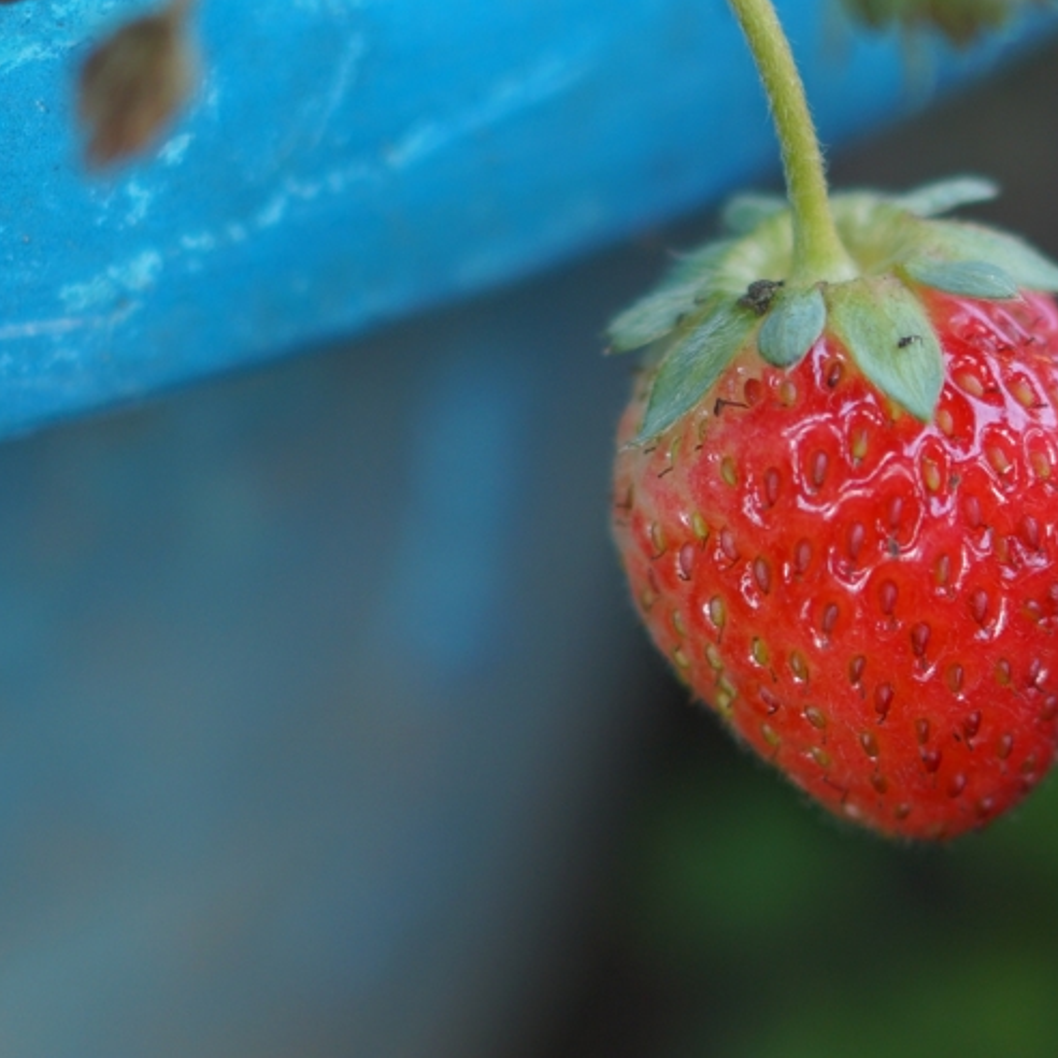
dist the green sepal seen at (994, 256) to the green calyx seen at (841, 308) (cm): 0.9
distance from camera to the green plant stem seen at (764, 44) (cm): 16.1
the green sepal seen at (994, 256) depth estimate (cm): 17.4
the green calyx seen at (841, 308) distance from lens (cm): 17.2
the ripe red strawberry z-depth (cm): 17.3
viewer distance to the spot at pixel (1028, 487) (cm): 17.4
